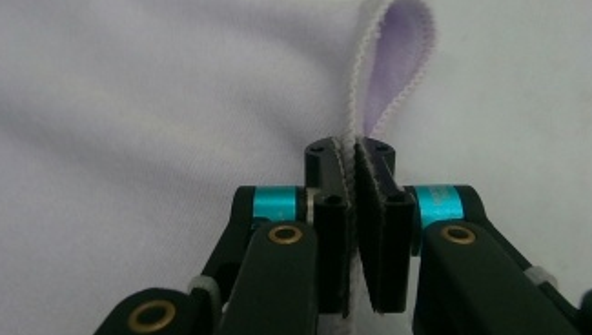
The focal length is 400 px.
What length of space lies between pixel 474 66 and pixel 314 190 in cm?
9.0

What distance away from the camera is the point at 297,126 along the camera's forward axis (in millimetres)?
131

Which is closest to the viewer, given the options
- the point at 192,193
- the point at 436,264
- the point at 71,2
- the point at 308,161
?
the point at 436,264

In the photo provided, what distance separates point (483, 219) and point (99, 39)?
0.529 feet

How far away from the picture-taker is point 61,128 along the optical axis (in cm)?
14.4

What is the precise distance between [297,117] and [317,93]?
1.1cm

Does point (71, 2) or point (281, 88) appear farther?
point (71, 2)

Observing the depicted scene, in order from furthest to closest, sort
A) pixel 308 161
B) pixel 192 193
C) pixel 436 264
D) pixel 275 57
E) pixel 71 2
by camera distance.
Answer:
pixel 71 2 > pixel 275 57 > pixel 192 193 > pixel 308 161 > pixel 436 264

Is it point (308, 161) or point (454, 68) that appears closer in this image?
point (308, 161)

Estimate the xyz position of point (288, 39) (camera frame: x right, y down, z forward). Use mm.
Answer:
(-3, -50, 154)

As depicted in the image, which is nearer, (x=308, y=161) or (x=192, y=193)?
(x=308, y=161)

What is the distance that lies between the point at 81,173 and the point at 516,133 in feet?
0.47

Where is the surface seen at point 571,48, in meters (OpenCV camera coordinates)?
(0.100, -0.043, 0.139)

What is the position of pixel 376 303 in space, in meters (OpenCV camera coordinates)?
(0.017, 0.028, 0.082)

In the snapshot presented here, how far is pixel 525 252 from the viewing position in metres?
0.11

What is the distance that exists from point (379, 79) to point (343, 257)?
72 millimetres

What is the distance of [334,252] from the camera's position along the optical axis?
8.0 cm

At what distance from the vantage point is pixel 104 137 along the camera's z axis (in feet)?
0.46

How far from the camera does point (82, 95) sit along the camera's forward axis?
0.496 ft

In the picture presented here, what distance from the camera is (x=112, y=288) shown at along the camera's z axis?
0.376 feet

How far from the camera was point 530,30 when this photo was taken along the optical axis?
0.475 feet

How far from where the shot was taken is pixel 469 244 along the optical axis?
0.07m

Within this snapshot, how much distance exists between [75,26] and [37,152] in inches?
2.49
